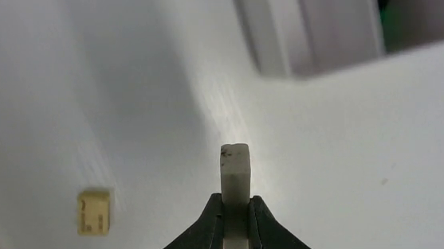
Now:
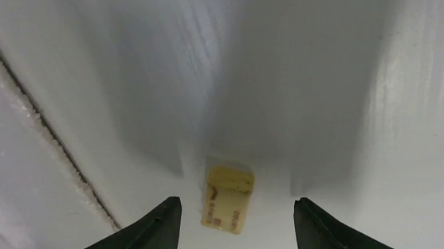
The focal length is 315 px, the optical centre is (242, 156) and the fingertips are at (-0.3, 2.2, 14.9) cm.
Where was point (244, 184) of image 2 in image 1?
[103, 194]
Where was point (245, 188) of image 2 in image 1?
[103, 196]
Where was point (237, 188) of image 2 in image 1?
[98, 196]
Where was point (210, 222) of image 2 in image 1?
[84, 230]
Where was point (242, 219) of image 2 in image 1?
[106, 221]
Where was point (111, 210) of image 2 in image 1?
out of view
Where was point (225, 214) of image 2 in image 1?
[93, 220]
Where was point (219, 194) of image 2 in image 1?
[87, 204]
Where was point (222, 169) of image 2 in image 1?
[87, 191]
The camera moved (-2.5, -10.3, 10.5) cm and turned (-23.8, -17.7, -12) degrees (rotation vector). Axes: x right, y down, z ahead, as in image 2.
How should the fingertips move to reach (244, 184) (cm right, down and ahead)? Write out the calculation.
Same point in image 1: (103, 194)
Lens distortion: small
Without the rotation = (103, 194) rotated by (23.8, 17.7, 12) degrees = (214, 43)
Shift in y = 43 − 184 = -141 px
Pixels from centre = 43 − 156 = -113 px
Depth = (focal length × move down − pixels from centre × move ahead) / shift = (315 × (-10.3) − (-113) × 10.5) / (-141) = (-3244.5 − (-1186.5)) / (-141) = -2058 / (-141) = 14.6 cm
Right of the camera = (x − centre x) × depth / focal length = (244 − 242) × 14.6 / 315 = 0.1 cm
Down from the camera = (y − centre y) × depth / focal length = (184 − 156) × 14.6 / 315 = 1.3 cm
Offset = (right, down, depth) − fingertips = (0.1, 1.3, 14.6) − (-0.3, 2.2, 14.9) = (0.4, -0.9, -0.3) cm
Would the fingertips close on that exact spot? yes
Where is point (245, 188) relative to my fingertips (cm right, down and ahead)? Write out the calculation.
Same point in image 1: (103, 196)
Lens distortion: small
Without the rotation = (103, 196) rotated by (23.8, 17.7, 12) degrees = (214, 45)
Shift in y = 45 − 188 = -143 px
Pixels from centre = 45 − 156 = -111 px
Depth = (focal length × move down − pixels from centre × move ahead) / shift = (315 × (-10.3) − (-111) × 10.5) / (-143) = (-3244.5 − (-1165.5)) / (-143) = -2079 / (-143) = 14.5 cm
Right of the camera = (x − centre x) × depth / focal length = (245 − 242) × 14.5 / 315 = 0.1 cm
Down from the camera = (y − centre y) × depth / focal length = (188 − 156) × 14.5 / 315 = 1.5 cm
Offset = (right, down, depth) − fingertips = (0.1, 1.5, 14.5) − (-0.3, 2.2, 14.9) = (0.4, -0.7, -0.4) cm
Would the fingertips close on that exact spot? yes
